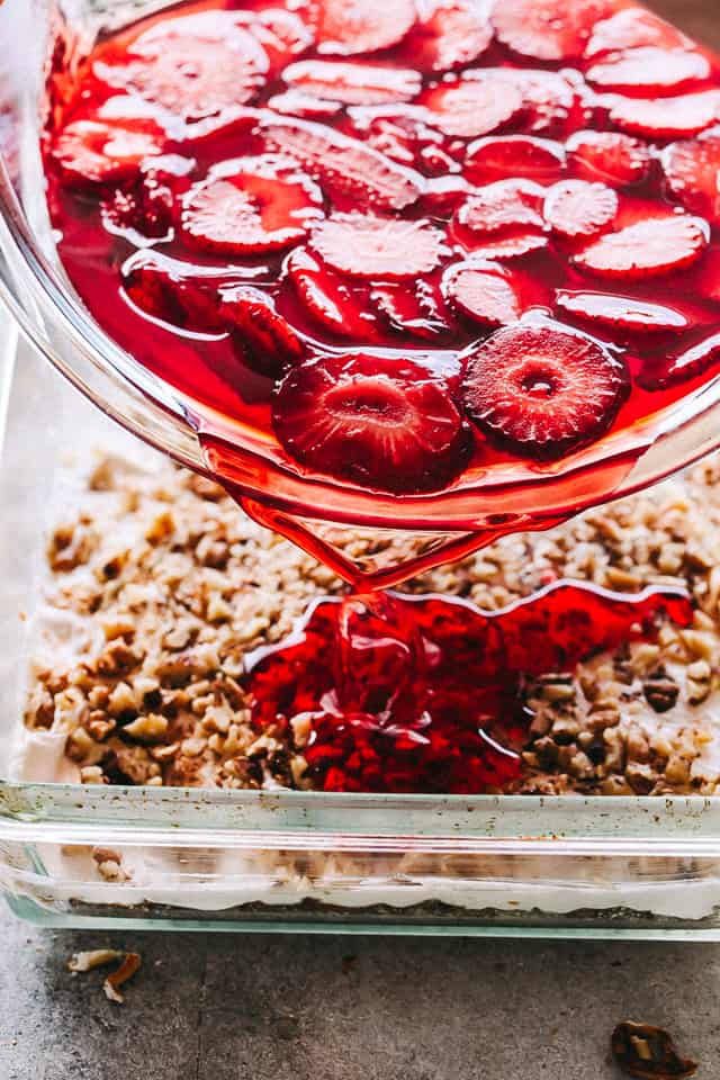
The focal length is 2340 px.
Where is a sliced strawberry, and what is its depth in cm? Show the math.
Position in the image: (371, 423)
Opposite edges: (277, 396), (466, 450)
Size in the image = √((466 - 277)² + (450 - 396)²) = 197 px
Actual size ≈ 3.2 cm
Distance = focal length × actual size / size in the image = 2340 × 3.2 / 197 = 38.0 cm
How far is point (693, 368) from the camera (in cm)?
39.4
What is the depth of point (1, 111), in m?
0.423
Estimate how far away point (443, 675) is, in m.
0.449
